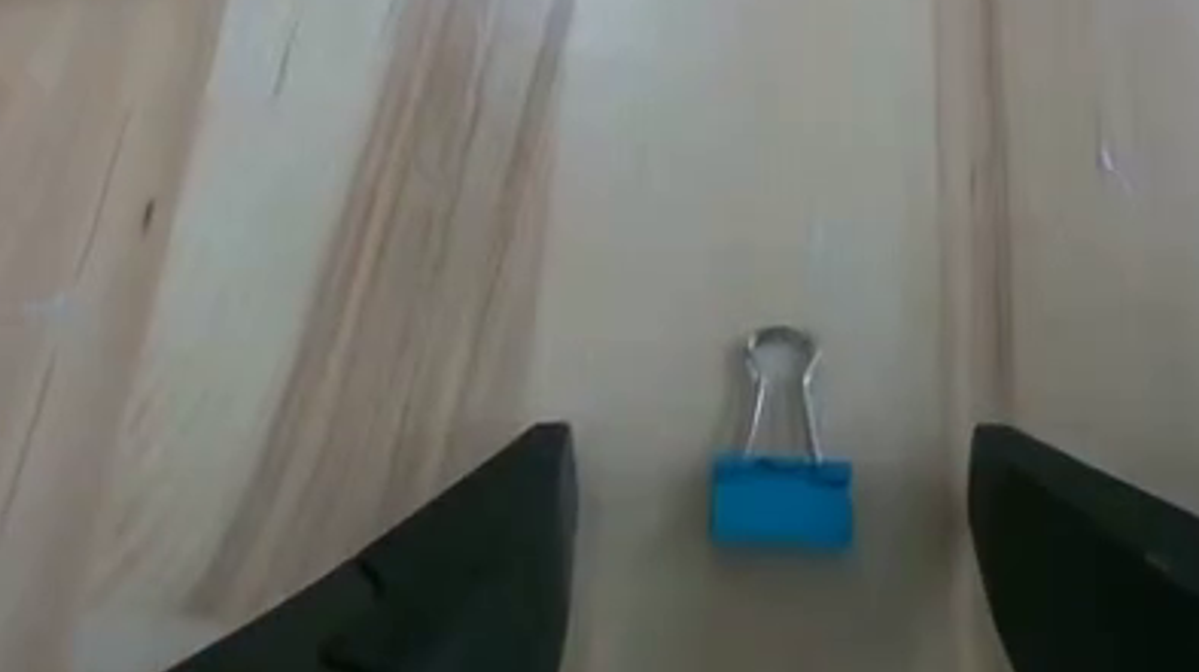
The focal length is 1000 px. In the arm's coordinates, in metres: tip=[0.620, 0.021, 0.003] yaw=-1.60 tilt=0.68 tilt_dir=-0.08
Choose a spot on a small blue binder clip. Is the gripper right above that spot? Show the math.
Small blue binder clip: pixel (783, 506)
Where the gripper would land: (805, 470)
Error right in the picture ≈ -0.002 m
Error up in the picture ≈ -0.004 m
Picture right, in the arm's axes = (cos(yaw), sin(yaw)) = (cos(-1.60), sin(-1.60)) = (-0.029, -1.000)
Picture up, in the arm's axes = (-sin(yaw), cos(yaw)) = (1.000, -0.029)
Move = error right · picture right + error up · picture up = -0.002 · (-0.029, -1.000) + (-0.004) · (1.000, -0.029) = (-0.004, 0.002) m
New position = tip + move = (0.620, 0.021) + (-0.004, 0.002) = (0.616, 0.023) m
Distance to move = √((-0.004)² + 0.002²) = 0.004 m
Lined up (within 0.02 m)? 0.004 < 0.02, so yes
